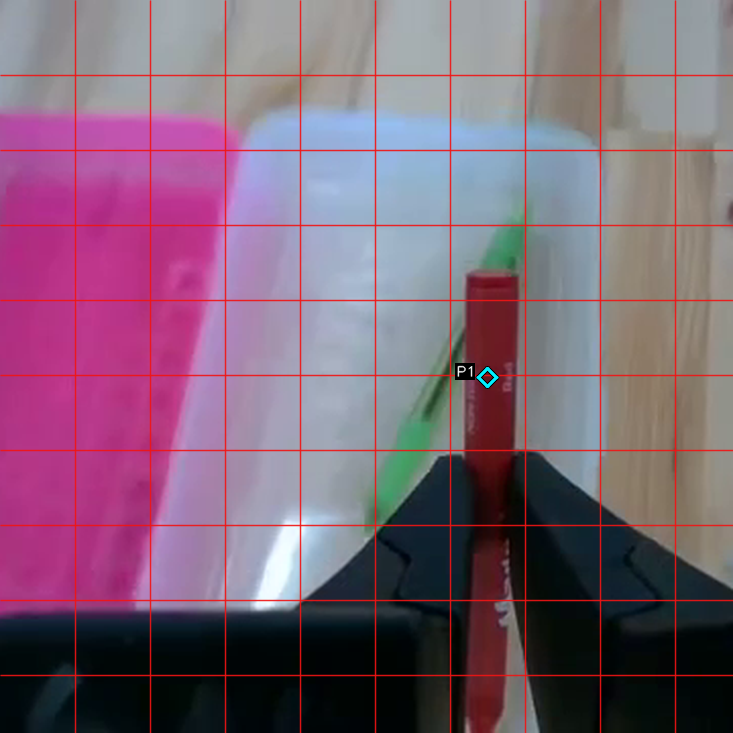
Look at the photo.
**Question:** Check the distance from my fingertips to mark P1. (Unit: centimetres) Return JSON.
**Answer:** {"result_cm": 3}

